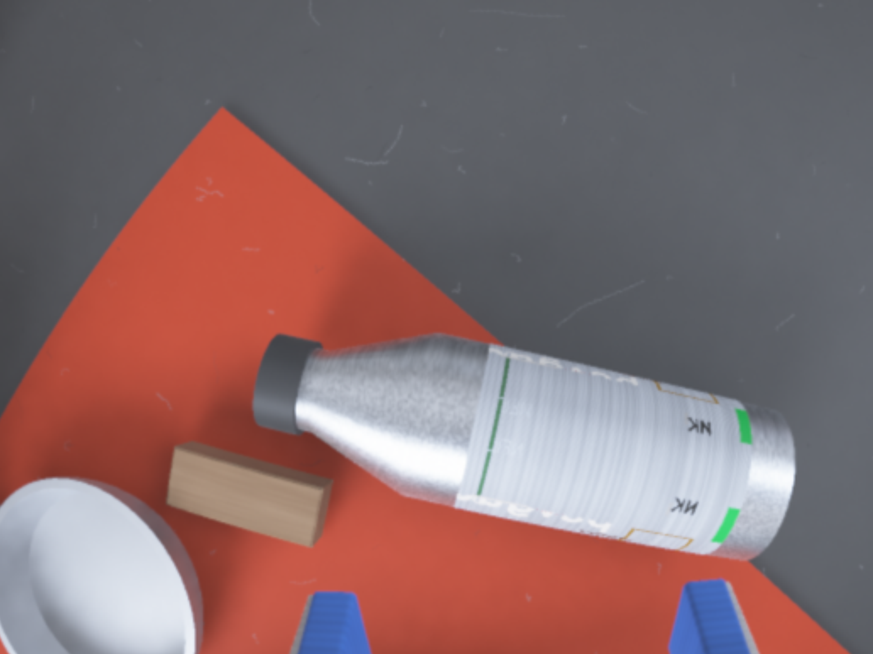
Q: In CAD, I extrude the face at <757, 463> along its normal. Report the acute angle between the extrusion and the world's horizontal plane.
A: approximately 71 degrees
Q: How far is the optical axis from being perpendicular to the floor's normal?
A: approximately 86 degrees
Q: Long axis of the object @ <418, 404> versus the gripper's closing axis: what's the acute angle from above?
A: approximately 14 degrees
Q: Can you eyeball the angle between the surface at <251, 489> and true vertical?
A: approximately 90 degrees
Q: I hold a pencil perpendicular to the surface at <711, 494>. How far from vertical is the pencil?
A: approximately 6 degrees
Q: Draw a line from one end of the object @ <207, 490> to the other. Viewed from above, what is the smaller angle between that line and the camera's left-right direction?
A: approximately 14 degrees
